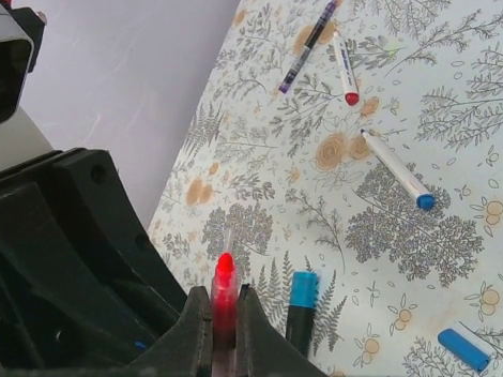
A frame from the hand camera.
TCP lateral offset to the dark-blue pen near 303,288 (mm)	right by 66
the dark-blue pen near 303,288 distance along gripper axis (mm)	135
